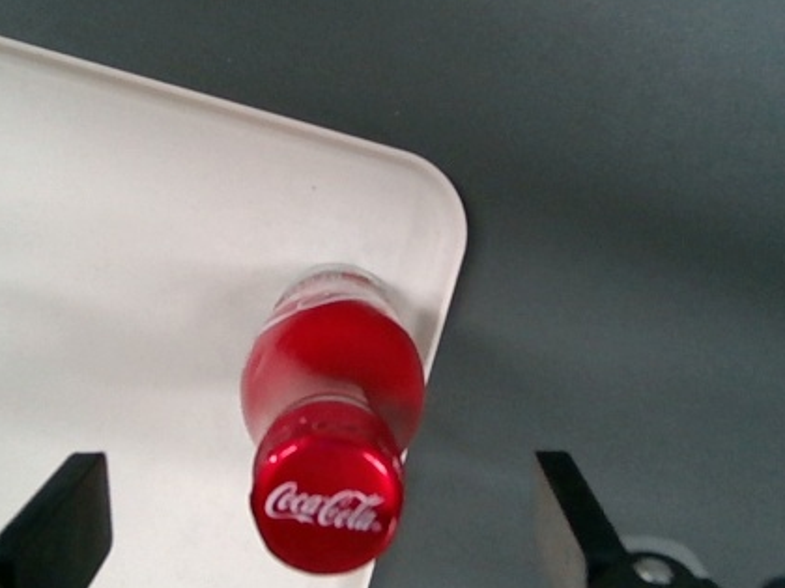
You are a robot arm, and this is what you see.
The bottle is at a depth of 18.6cm.
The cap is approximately 2.9cm in width.
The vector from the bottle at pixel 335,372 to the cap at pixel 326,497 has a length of 4.9cm.
